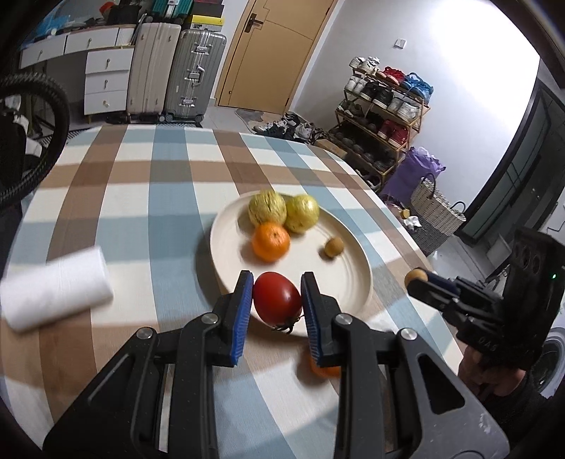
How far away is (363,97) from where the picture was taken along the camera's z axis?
137.5 centimetres

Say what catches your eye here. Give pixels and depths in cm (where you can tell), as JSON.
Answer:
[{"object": "table", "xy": [141, 184], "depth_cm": 25.8}, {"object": "mandarin", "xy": [271, 242], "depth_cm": 22.1}, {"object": "red tomato", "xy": [277, 298], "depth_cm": 11.4}, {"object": "cream plate", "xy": [226, 247], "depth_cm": 23.0}, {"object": "small brown fruit", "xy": [334, 246], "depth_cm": 27.0}, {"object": "white paper roll", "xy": [57, 286]}]

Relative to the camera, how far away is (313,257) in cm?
27.2

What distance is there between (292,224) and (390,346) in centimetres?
21.4

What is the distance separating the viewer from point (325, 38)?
1.818 metres

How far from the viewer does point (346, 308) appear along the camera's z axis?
22.3 cm

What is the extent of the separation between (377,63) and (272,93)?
4.253 feet

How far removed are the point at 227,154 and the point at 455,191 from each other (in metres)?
1.639

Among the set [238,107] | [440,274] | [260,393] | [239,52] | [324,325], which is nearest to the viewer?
[324,325]

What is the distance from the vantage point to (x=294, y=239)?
0.282m

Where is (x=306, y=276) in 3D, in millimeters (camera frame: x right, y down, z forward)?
(17, 30, 115)

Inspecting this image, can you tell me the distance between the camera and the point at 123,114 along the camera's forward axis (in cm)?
117.5

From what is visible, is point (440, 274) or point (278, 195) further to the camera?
point (440, 274)

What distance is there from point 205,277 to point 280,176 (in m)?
0.254

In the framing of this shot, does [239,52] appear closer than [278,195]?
No

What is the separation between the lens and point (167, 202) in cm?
25.4

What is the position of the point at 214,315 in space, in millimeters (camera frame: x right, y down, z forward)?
(-26, 39, 83)

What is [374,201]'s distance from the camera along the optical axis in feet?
1.586
